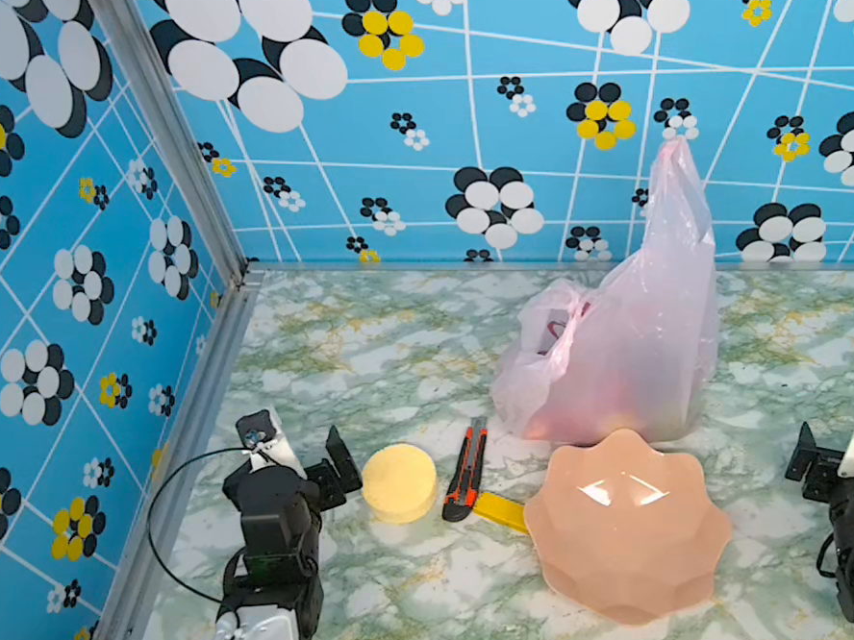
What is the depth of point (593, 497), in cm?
93.8
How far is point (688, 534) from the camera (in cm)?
90.1
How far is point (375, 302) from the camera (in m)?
1.176
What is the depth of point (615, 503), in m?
0.939
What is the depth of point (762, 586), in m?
0.885
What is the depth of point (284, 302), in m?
1.188
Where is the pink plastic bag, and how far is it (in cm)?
(625, 352), 90.1 cm
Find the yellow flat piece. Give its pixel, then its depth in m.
(495, 508), 0.938 m
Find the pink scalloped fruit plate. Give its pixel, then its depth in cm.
(623, 528), 92.7 cm
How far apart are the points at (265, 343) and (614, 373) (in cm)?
57.3
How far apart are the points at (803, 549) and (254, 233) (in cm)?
99.2
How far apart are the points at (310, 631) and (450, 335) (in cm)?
56.4
